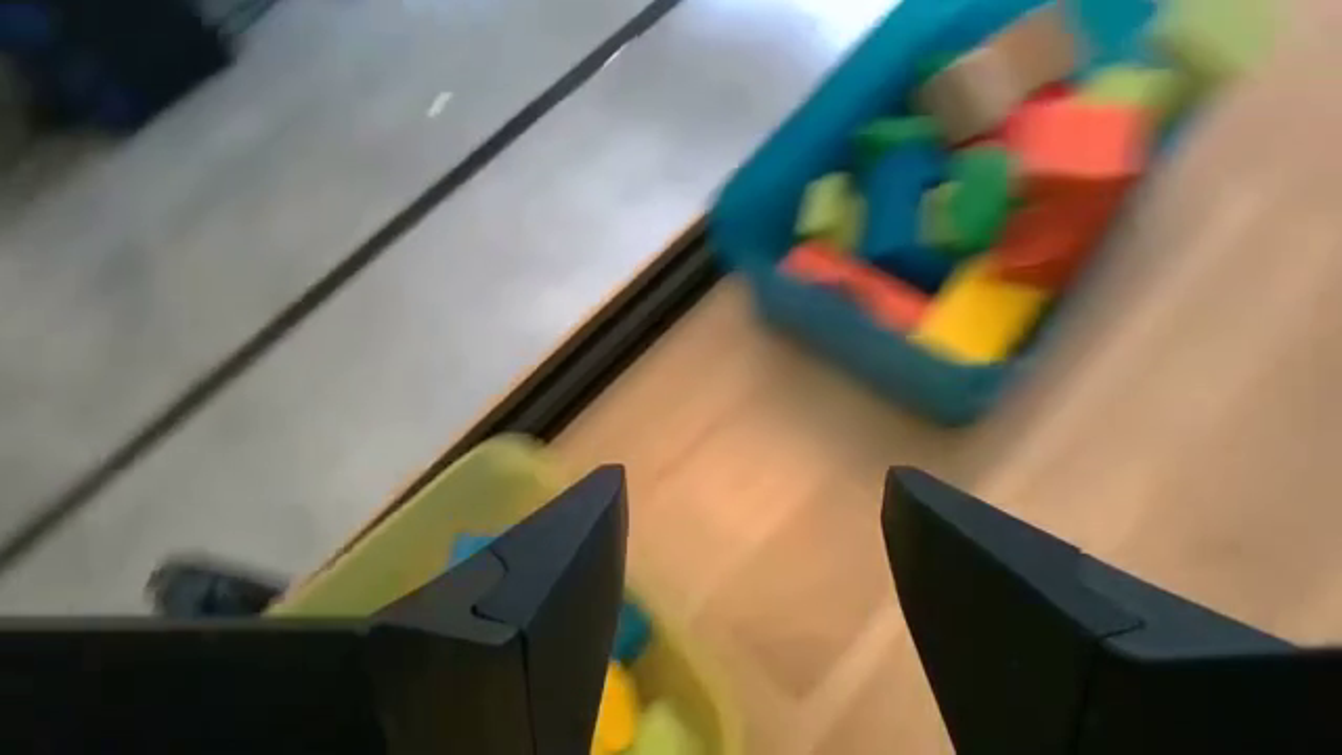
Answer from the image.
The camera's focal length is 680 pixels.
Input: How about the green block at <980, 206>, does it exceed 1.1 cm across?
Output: Yes
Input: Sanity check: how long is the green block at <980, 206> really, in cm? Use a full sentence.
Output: The object referred to as the green block at <980, 206> is roughly 3.6 cm long.
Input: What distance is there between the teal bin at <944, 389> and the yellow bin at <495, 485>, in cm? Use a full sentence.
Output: The teal bin at <944, 389> and the yellow bin at <495, 485> sit about 15.9 cm from each other.
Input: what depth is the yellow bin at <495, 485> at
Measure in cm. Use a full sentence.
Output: The yellow bin at <495, 485> appears at a camera distance of 23.3 cm.
